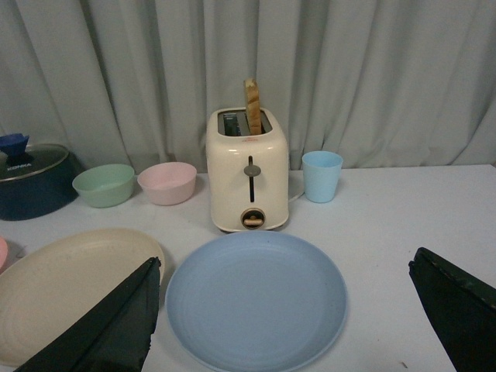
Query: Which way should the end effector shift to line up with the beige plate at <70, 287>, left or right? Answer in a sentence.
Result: Measured against the claw, the beige plate at <70, 287> lies left.
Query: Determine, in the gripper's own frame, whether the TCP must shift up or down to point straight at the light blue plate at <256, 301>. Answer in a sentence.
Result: In gripper coordinates, pointing straight at the light blue plate at <256, 301> requires the gripper to move down.
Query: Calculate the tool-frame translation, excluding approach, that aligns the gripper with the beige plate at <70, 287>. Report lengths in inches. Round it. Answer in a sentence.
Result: To center the beige plate at <70, 287> on the tool axis, the gripper moves 10 in to the left and 10 in down.
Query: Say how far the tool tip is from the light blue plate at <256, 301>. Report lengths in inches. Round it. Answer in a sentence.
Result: From the end effector fingertips to the light blue plate at <256, 301> it is 13 in.
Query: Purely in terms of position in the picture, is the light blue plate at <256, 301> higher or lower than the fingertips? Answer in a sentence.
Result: In the picture, the light blue plate at <256, 301> appears lower than the fingertips.
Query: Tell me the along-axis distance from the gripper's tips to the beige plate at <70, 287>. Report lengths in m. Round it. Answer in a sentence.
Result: Along the gripper's pointing direction, the beige plate at <70, 287> lies ahead of the fingertips by 0.22 m.
